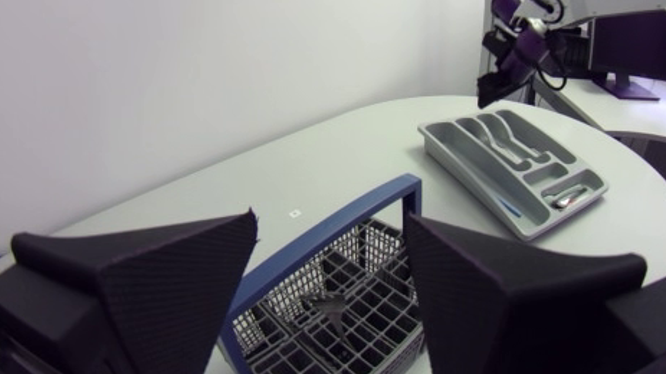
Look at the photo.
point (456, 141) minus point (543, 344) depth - 25.5 in
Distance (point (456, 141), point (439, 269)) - 26.4 in
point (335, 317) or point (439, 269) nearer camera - point (439, 269)
